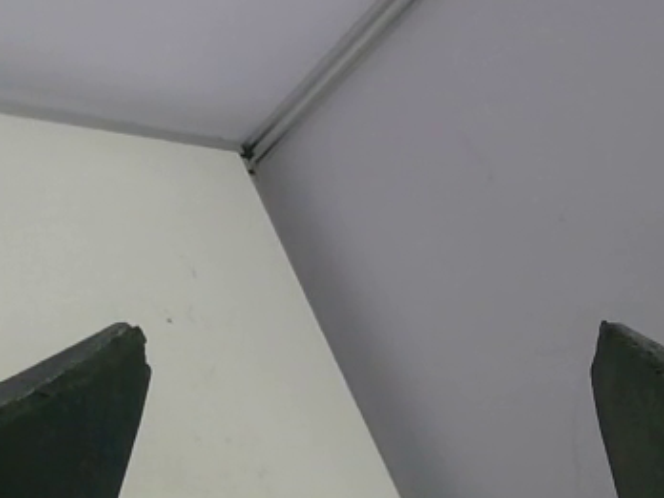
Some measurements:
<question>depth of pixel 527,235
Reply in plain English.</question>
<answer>Depth: 82.3 centimetres.</answer>
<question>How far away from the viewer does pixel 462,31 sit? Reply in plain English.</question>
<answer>Looks like 88.9 centimetres.</answer>
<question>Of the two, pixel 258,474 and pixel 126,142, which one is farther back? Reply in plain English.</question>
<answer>Pixel 126,142 is more distant.</answer>
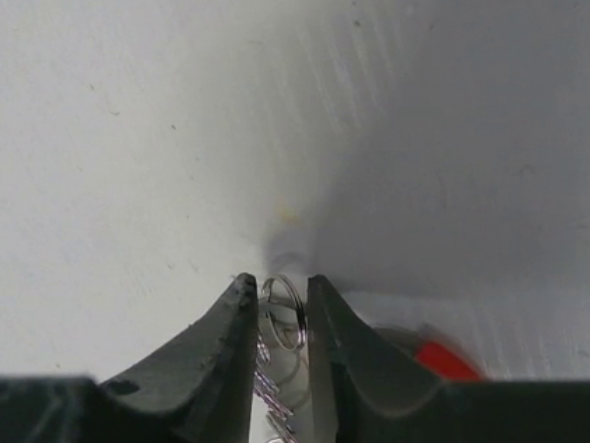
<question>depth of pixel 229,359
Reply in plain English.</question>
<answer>Depth: 8.8 centimetres.</answer>
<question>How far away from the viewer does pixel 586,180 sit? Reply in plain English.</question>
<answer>Looks like 9.9 centimetres.</answer>
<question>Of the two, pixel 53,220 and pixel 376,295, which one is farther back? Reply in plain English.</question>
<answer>Pixel 53,220 is more distant.</answer>
